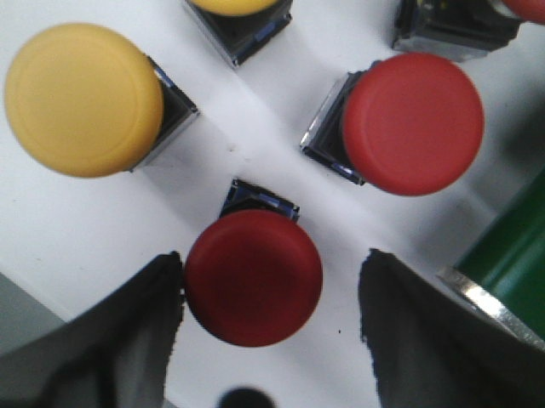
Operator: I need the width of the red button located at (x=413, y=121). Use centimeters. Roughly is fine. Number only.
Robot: 4
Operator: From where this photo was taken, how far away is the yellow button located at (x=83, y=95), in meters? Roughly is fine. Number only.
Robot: 0.10
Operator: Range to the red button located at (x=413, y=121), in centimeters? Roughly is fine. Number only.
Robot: 11
